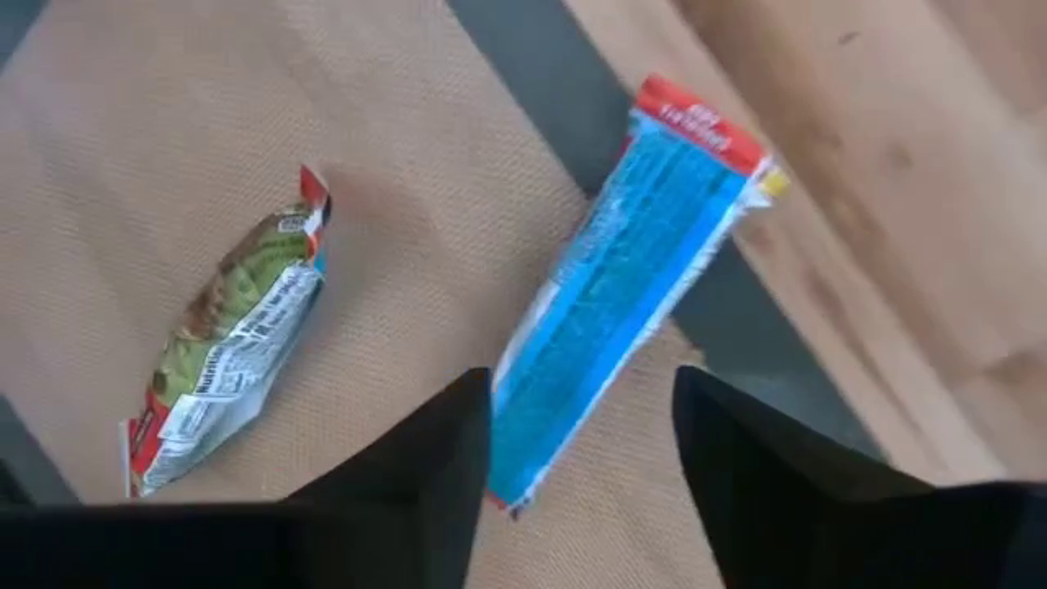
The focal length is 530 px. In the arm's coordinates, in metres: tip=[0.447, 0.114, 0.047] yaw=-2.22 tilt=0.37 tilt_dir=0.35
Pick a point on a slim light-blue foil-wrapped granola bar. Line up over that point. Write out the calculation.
Slim light-blue foil-wrapped granola bar: at (630, 278)
Going straight down, the gripper lands at: (607, 355)
Gap right in the picture: about 0.005 m
Gap up in the picture: about 0.019 m
Picture right, in the arm's axes = (cos(yaw), sin(yaw)) = (cos(-2.22), sin(-2.22)) = (-0.605, -0.797)
Picture up, in the arm's axes = (-sin(yaw), cos(yaw)) = (0.797, -0.605)
Move = gap right * picture right + gap up * picture up = 0.005 * (-0.605, -0.797) + 0.019 * (0.797, -0.605) = (0.012, -0.015) m
Target = tip + move = (0.447, 0.114) + (0.012, -0.015) = (0.459, 0.099) m
Distance to move = sqrt(0.012^2 + (-0.015)^2) = 0.019 m
Lined up before moving (within 0.02 m)? 0.019 < 0.02, so yes
